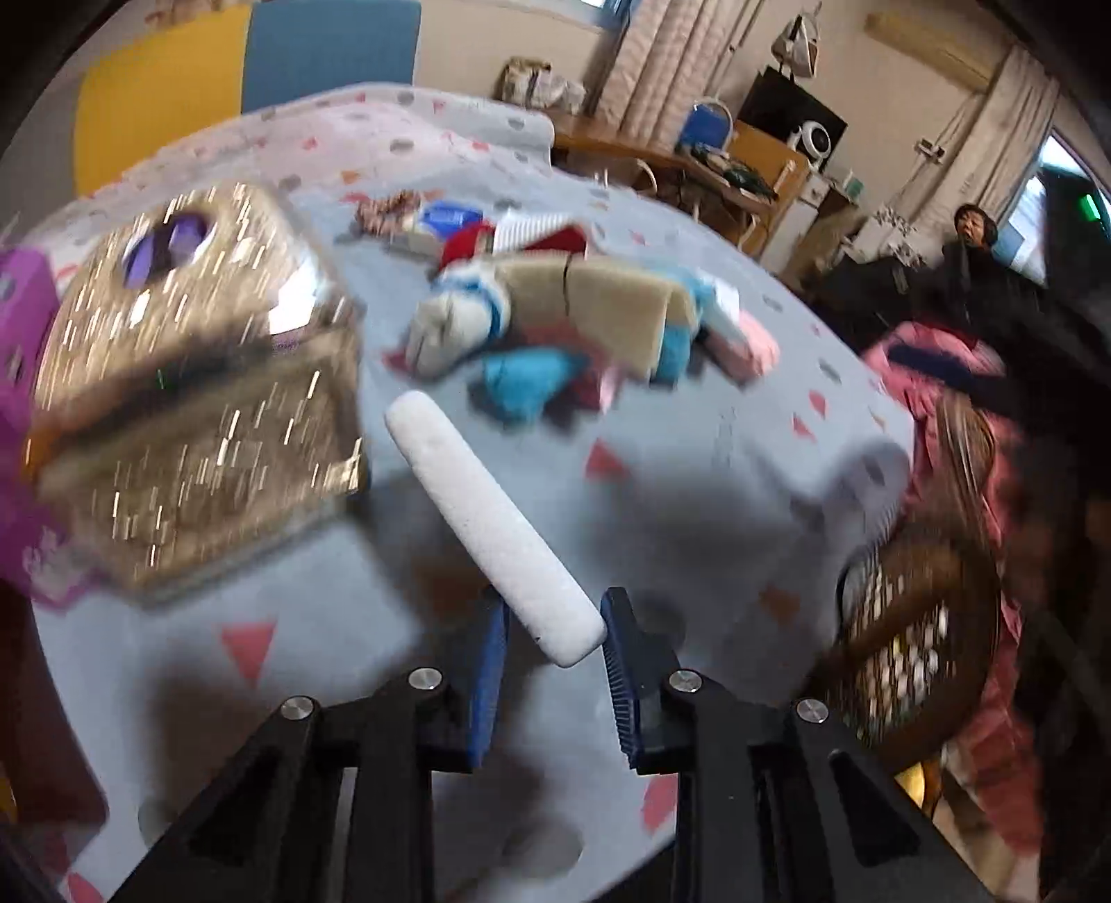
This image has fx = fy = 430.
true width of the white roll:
1.9 centimetres.
